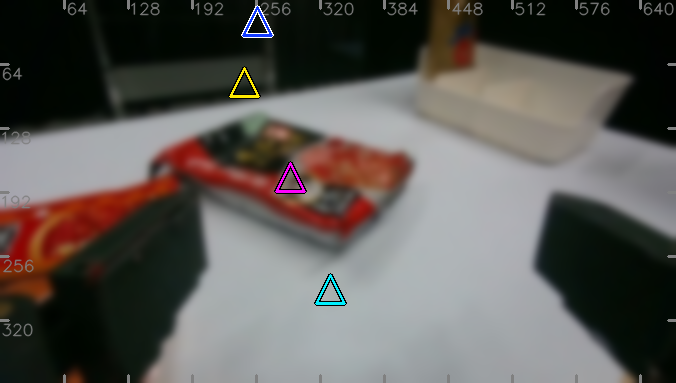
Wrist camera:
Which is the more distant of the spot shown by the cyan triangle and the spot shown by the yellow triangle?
Comparing how far the spot shown by the cyan triangle and the spot shown by the yellow triangle are from the camera, the farther is the spot shown by the yellow triangle.
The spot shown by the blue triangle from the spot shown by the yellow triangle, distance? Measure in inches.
Straight-line distance, the spot shown by the blue triangle to the spot shown by the yellow triangle: 18 inches.
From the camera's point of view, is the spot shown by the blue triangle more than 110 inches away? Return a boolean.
false
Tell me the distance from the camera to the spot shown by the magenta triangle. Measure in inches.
From the viewpoint of this photo, the spot shown by the magenta triangle is 11 inches away.
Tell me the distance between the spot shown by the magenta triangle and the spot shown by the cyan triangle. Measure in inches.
A string stretched from the spot shown by the magenta triangle to the spot shown by the cyan triangle would measure 4 inches.
